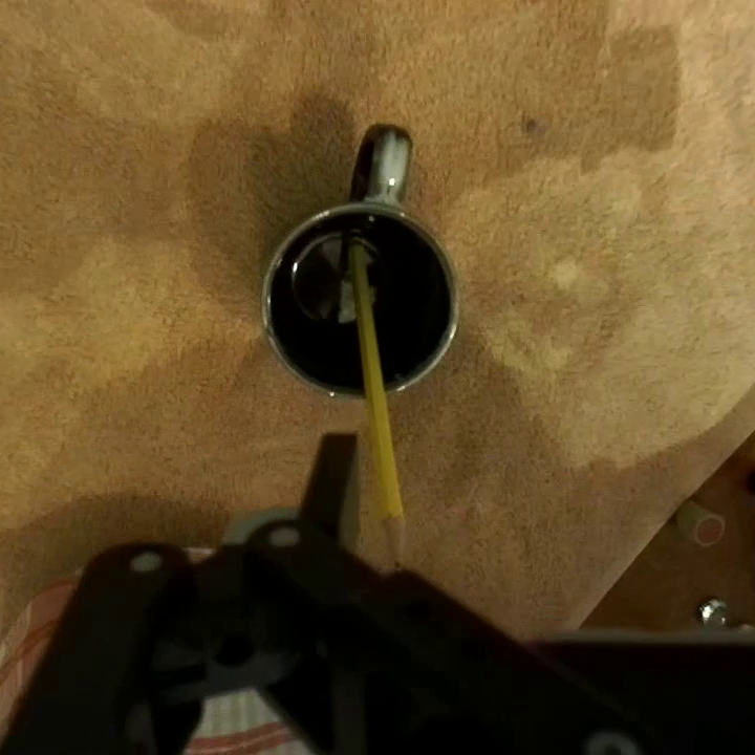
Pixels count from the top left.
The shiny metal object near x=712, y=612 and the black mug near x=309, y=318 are two hundred ninety-five millimetres apart.
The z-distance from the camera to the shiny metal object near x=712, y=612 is four hundred fifty-five millimetres.
